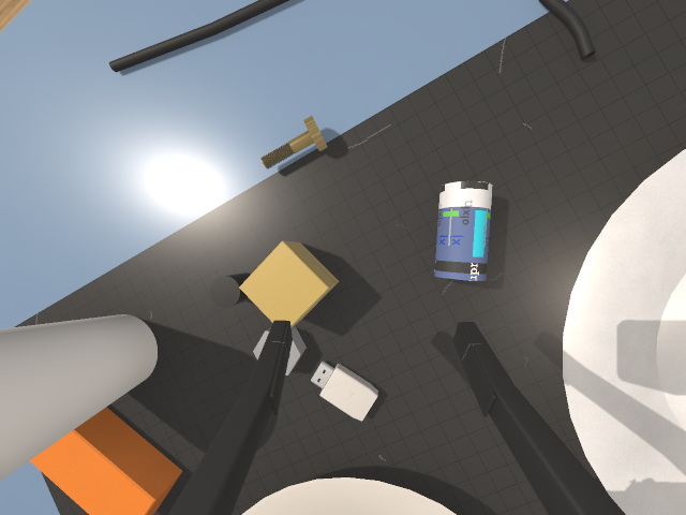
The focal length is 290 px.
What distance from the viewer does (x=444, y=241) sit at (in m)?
0.150

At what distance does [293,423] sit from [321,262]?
105 mm

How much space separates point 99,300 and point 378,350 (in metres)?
0.198

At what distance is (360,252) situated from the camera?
177 millimetres

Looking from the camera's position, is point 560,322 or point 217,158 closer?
point 560,322

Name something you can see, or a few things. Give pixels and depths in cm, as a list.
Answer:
- plug [345, 390]: 17.1 cm
- cap [228, 290]: 16.2 cm
- cup [65, 379]: 13.5 cm
- cube [288, 283]: 14.8 cm
- battery [463, 231]: 14.4 cm
- block [108, 468]: 17.5 cm

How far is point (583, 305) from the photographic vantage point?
147 mm

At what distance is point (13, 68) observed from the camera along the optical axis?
0.687 ft

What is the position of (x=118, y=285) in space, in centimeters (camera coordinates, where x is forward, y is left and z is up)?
(20.0, 15.7, -2.0)

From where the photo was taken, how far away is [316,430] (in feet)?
0.600

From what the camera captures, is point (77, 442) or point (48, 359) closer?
point (48, 359)

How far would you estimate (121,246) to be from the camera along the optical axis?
0.200 metres

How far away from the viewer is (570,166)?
16.0 centimetres

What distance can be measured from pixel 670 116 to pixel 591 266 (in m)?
0.094

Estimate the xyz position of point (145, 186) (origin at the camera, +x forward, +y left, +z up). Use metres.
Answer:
(0.197, 0.136, 0.049)

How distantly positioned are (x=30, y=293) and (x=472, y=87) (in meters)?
0.333

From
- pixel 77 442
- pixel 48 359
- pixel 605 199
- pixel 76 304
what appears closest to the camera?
pixel 48 359

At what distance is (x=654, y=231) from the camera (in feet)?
0.473
